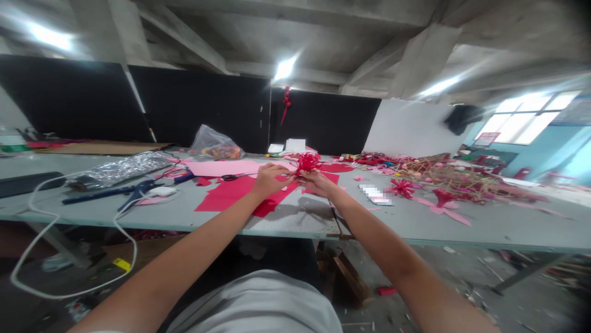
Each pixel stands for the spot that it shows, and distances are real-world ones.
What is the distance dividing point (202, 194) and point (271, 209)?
0.25m

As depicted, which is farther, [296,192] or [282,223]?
[296,192]

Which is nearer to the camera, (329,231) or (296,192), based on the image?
(329,231)

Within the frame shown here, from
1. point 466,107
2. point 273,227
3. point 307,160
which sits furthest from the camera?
point 466,107

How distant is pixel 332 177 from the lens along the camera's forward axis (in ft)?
2.45

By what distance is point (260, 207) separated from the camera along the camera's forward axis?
1.401ft

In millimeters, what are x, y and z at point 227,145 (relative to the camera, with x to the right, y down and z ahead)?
(-414, -171, 843)

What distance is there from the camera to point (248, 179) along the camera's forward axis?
24.30 inches

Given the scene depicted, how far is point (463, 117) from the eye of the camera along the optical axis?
3.483 feet

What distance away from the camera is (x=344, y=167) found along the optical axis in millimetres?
943

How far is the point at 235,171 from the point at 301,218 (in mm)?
436

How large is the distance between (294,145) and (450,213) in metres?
0.94

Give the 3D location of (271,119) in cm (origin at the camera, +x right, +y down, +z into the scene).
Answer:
(-21.3, -52.1, 117.0)

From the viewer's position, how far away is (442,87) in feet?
8.22

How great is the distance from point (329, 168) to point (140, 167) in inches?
33.91

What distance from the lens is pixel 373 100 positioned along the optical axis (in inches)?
41.67

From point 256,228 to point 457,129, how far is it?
1.69 metres

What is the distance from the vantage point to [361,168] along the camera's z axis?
3.043 ft

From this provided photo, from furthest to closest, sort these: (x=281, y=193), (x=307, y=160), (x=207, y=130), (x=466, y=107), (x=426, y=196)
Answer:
(x=466, y=107), (x=207, y=130), (x=426, y=196), (x=281, y=193), (x=307, y=160)

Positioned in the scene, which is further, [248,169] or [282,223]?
[248,169]

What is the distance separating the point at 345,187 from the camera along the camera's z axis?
2.054ft

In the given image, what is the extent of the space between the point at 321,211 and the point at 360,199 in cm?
18.5

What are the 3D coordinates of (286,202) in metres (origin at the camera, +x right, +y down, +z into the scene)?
(-0.037, 0.146, 0.467)
